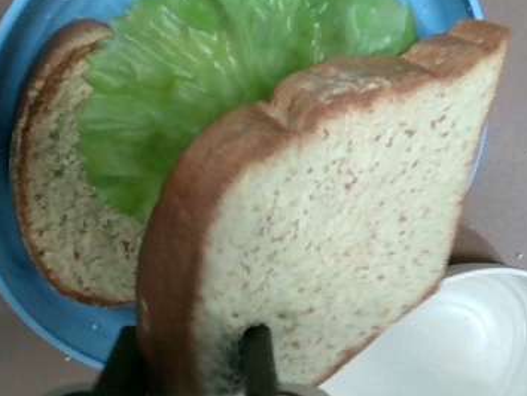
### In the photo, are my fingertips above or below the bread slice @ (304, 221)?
below

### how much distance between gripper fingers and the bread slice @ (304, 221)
6 centimetres

